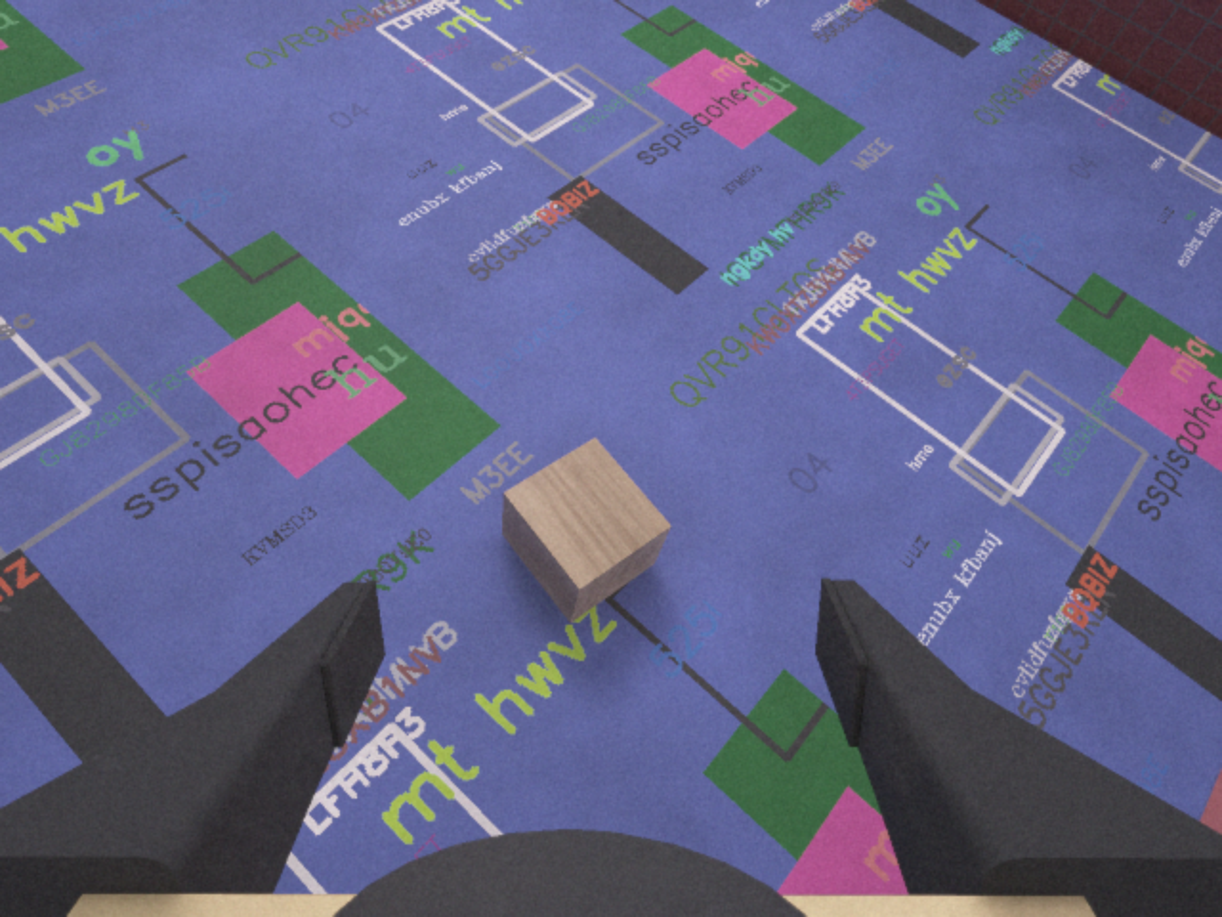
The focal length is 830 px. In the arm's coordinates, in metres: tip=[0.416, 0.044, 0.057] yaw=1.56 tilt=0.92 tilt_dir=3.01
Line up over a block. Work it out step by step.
Block: at (583, 528)
Going straight down, the gripper lands at: (551, 751)
Offset right in the image ≈ 0.005 m
Offset up in the image ≈ 0.066 m
Image right, in the arm's axes = (cos(yaw), sin(yaw)) = (cos(1.56), sin(1.56)) = (0.011, 1.000)
Image up, in the arm's axes = (-sin(yaw), cos(yaw)) = (-1.000, 0.011)
Move = offset right × image right + offset up × image up = 0.005 × (0.011, 1.000) + 0.066 × (-1.000, 0.011) = (-0.066, 0.006) m
New position = tip + move = (0.416, 0.044) + (-0.066, 0.006) = (0.350, 0.050) m
Distance to move = √((-0.066)² + 0.006²) = 0.066 m
Already lined up (within 0.02 m)? 0.066 ≥ 0.02, so no
